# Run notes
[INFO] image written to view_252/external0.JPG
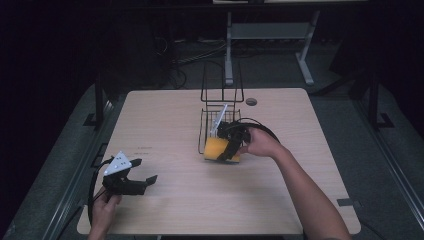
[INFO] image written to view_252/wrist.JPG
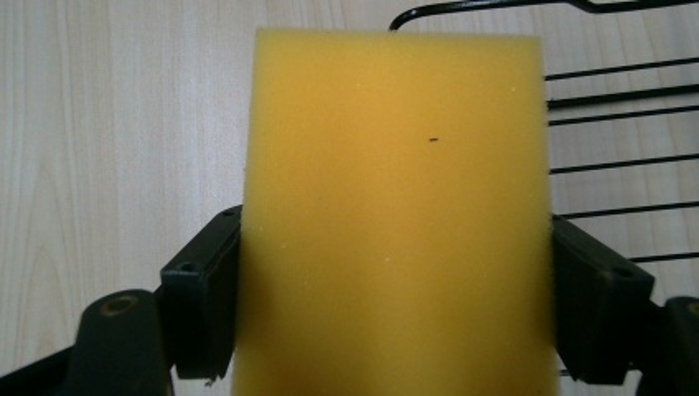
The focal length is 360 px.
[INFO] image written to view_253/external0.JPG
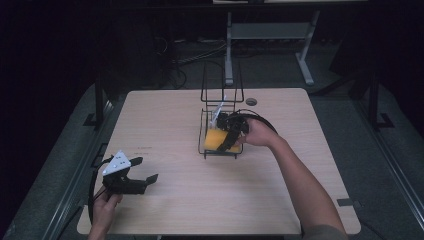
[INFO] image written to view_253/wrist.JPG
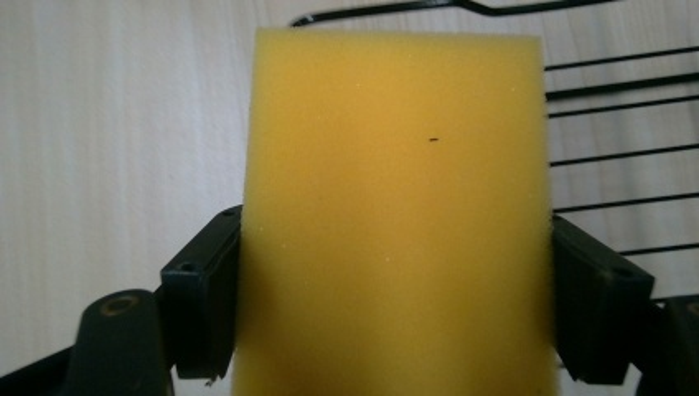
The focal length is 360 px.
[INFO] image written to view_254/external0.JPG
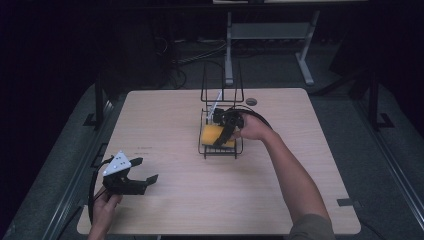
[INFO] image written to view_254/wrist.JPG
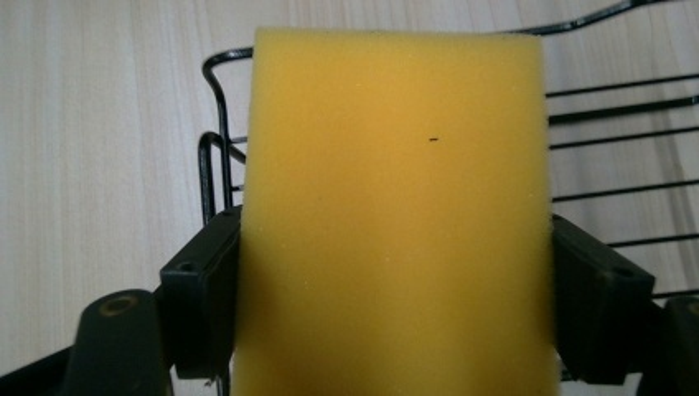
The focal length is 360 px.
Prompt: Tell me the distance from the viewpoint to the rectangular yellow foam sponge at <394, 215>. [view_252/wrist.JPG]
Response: 7.6 centimetres

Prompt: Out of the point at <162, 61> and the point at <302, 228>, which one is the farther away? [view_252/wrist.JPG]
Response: The point at <162, 61>

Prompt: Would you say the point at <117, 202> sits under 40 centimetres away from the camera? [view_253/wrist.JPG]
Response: Yep

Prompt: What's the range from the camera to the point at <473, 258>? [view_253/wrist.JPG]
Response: 7.6 centimetres

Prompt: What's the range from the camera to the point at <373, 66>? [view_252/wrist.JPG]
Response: 7.9 centimetres

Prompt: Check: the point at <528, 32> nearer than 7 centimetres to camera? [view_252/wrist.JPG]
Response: Nope

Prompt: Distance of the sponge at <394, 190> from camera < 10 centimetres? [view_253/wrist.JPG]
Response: Yep

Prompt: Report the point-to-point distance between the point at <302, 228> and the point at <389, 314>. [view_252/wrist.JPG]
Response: 2.5 centimetres

